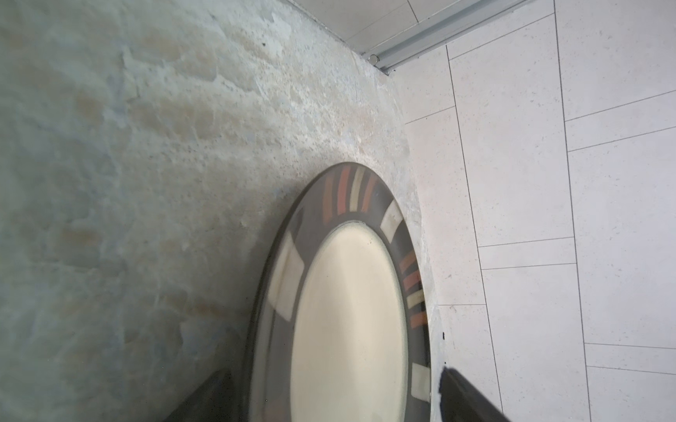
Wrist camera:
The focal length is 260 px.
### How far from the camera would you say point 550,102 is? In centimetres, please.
Around 36.3 cm

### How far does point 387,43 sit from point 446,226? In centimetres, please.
Around 28.4 cm

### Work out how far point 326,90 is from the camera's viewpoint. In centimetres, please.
Around 20.4 cm

